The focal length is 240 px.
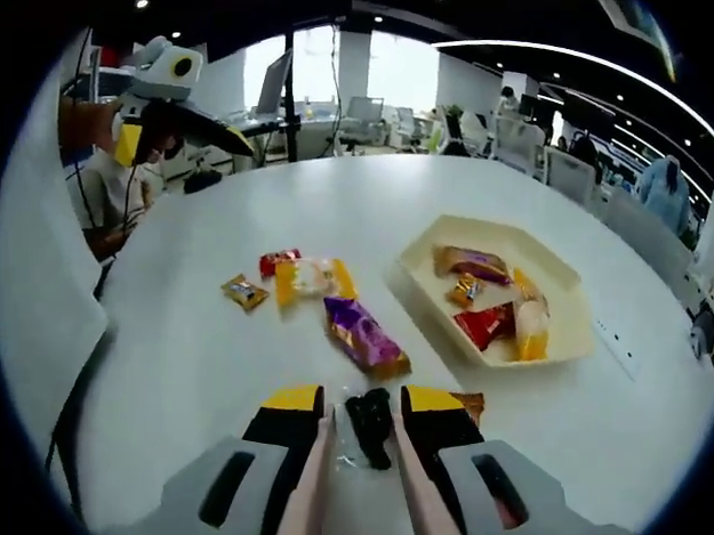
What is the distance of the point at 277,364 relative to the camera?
154 mm

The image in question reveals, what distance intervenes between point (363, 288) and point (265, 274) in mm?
94

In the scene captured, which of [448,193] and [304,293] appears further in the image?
[448,193]

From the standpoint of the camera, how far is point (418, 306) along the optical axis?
20.2cm

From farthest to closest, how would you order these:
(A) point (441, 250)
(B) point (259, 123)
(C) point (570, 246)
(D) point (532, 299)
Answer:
(B) point (259, 123), (C) point (570, 246), (A) point (441, 250), (D) point (532, 299)

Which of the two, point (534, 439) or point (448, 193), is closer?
point (534, 439)

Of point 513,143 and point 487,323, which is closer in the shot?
point 487,323

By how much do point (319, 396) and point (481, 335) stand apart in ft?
0.417

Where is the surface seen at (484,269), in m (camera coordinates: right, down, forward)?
(0.125, 0.002, 0.213)

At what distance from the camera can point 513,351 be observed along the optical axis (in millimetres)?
149

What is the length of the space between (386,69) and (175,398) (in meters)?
5.516

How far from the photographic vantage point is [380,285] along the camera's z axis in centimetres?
22.0

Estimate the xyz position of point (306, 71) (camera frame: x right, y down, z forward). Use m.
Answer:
(-0.959, -3.647, 3.311)

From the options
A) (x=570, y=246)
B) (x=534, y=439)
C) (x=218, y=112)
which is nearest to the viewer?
(x=534, y=439)

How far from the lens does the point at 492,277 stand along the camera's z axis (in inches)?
8.39

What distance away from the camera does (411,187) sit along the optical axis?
0.431 meters

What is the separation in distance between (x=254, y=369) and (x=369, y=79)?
17.285 feet

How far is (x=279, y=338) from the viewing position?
17.2 centimetres

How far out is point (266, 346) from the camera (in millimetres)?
166

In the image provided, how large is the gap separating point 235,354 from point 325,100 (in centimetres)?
491.1

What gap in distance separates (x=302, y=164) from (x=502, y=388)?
0.585 metres

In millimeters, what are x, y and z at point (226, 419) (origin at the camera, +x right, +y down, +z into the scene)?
(-85, 97, 117)

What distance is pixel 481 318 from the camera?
168mm
